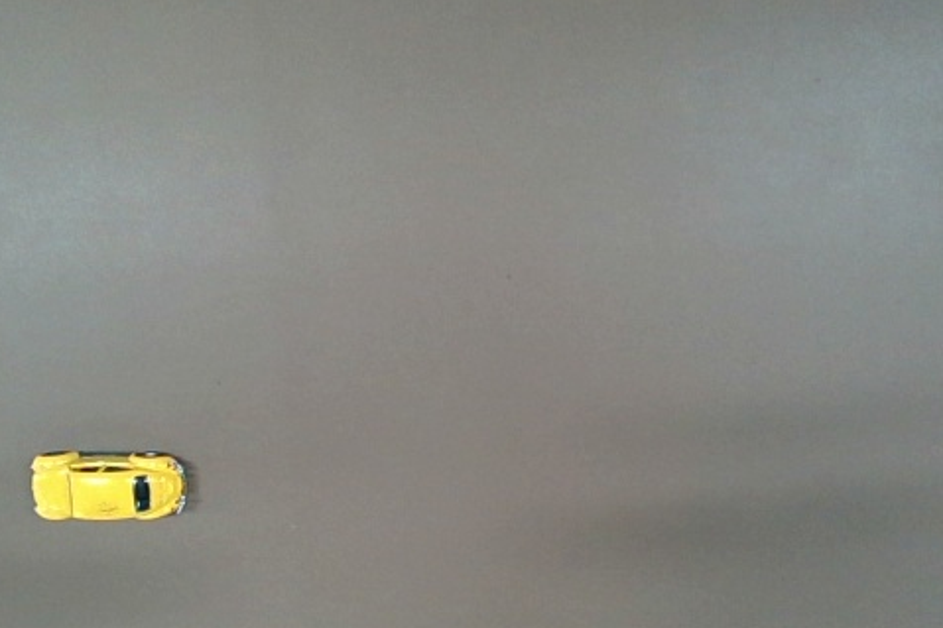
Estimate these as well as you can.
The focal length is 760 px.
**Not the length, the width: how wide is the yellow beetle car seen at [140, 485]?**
0.045m

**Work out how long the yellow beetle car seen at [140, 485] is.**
0.104m

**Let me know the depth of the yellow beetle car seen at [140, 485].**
0.518m

